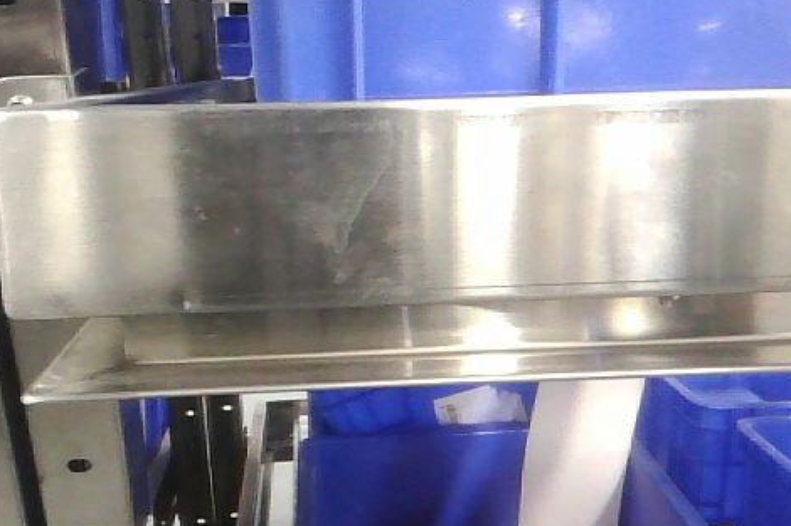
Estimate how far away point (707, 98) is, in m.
0.275
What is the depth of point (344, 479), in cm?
90.7
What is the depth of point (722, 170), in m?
0.279
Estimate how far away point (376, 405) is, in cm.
93.9
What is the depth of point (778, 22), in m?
0.284
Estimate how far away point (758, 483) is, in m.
0.894
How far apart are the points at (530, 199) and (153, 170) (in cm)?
12.4
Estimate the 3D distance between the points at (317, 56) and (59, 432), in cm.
27.4
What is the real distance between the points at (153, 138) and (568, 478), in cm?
71.7
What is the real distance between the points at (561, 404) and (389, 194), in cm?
66.0
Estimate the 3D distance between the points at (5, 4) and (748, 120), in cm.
30.8
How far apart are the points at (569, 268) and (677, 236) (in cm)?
3.9
